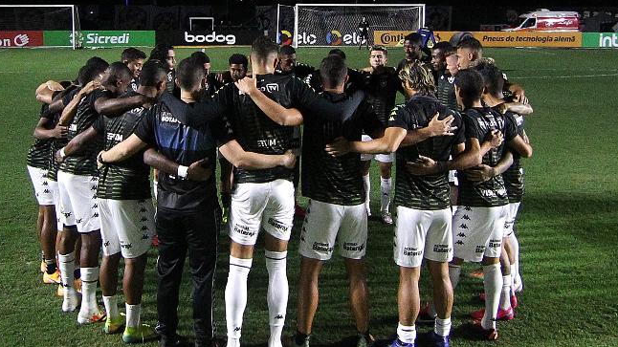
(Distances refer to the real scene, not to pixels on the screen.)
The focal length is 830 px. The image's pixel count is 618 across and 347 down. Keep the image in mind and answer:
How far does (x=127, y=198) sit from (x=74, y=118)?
3.49 feet

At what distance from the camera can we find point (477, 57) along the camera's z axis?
840cm

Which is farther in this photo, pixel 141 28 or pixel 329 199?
pixel 141 28

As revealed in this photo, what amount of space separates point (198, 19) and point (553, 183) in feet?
113

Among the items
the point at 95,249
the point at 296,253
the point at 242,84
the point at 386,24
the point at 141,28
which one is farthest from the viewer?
the point at 141,28

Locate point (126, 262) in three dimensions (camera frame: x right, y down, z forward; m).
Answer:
(-1.44, 0.70, 6.53)

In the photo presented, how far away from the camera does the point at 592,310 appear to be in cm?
738

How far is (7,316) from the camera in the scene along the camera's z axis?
712cm

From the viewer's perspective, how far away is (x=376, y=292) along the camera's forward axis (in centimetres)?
796

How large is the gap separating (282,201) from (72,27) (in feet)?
125

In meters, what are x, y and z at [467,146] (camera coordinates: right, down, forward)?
(1.23, -0.21, 6.42)

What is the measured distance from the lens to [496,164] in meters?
6.70

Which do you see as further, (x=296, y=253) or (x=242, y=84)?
(x=296, y=253)

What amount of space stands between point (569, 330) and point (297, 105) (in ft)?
9.93

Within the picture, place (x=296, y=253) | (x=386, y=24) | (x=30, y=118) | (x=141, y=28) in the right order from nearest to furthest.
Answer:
1. (x=296, y=253)
2. (x=30, y=118)
3. (x=386, y=24)
4. (x=141, y=28)

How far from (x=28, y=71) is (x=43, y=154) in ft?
74.4

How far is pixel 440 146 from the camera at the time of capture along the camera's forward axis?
6.25 metres

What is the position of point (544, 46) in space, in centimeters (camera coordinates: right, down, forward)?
(1220, -658, 4288)

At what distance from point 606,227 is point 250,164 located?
5.87m

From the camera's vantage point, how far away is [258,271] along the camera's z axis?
844 cm

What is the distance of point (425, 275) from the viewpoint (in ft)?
27.8

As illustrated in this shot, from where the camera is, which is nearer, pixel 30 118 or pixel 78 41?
pixel 30 118

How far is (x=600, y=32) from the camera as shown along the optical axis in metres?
47.4
